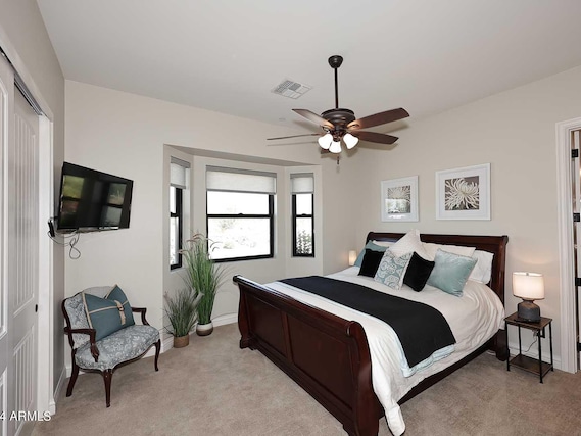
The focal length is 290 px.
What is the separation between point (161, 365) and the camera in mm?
3202

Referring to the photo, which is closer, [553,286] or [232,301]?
[553,286]

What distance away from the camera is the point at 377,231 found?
15.9ft

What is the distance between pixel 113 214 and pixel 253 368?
83.1 inches

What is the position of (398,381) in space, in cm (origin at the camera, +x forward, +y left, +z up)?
(202, -76, -115)

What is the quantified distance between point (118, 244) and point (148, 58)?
1925 millimetres

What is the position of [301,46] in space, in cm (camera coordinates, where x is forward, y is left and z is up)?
(246, -10, 145)

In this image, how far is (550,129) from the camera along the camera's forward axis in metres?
2.92

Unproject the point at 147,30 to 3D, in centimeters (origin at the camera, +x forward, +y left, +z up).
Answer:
(231, 110, 145)

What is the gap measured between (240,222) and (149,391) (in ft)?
8.46

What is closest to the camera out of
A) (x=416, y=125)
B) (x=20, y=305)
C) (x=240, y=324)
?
(x=20, y=305)

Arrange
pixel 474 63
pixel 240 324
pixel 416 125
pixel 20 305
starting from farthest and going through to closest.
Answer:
pixel 416 125
pixel 240 324
pixel 474 63
pixel 20 305

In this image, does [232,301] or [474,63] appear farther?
[232,301]

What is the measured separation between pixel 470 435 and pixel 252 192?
3.85m

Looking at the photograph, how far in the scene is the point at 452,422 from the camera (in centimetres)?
214

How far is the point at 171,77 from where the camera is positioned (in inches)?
119

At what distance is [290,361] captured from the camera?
2.77 m

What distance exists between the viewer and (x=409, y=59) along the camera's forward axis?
2632 mm

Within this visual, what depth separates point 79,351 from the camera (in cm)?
257

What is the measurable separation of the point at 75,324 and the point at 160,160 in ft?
6.13

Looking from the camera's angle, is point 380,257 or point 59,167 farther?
point 380,257

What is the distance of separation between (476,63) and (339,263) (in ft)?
11.0

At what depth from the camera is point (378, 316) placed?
2.30 m
